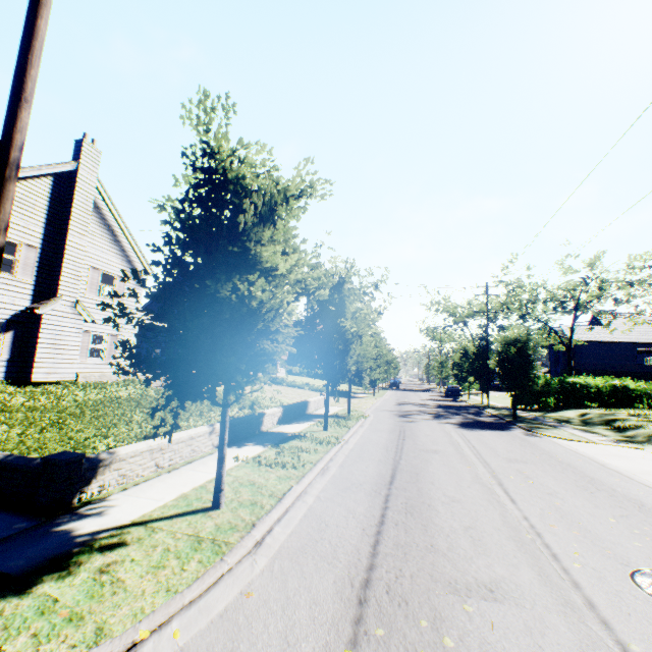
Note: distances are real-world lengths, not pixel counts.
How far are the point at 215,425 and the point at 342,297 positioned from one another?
24.2 ft

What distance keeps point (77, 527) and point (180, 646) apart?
310 cm

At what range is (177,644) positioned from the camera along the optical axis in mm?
3133

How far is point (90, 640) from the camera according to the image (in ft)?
9.94

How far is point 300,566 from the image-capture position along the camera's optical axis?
4520 mm

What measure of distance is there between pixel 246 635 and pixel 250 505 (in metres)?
2.92

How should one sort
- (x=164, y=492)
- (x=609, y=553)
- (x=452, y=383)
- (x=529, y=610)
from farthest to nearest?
(x=452, y=383), (x=164, y=492), (x=609, y=553), (x=529, y=610)

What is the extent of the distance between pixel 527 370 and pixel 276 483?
63.0 ft

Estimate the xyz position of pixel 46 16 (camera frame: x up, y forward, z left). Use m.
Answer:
(4.29, 4.52, 3.88)

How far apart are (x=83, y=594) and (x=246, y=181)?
6.39m

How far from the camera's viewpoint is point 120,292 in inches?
771

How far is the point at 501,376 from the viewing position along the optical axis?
73.2 feet

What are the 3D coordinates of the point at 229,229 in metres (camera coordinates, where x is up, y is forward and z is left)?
(1.74, 5.91, 1.74)

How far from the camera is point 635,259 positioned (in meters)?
28.1

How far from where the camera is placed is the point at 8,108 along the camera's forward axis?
13.9ft

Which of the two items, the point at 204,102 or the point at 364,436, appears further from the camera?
the point at 364,436

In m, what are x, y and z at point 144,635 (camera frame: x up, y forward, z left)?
(-2.95, 3.11, 1.74)

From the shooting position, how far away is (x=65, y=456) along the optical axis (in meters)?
5.59

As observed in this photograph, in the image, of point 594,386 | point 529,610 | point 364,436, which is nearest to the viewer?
point 529,610

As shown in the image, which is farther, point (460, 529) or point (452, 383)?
point (452, 383)

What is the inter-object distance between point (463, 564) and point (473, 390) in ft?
240

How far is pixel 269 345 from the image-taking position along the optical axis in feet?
18.8

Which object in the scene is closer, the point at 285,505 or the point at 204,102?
the point at 204,102
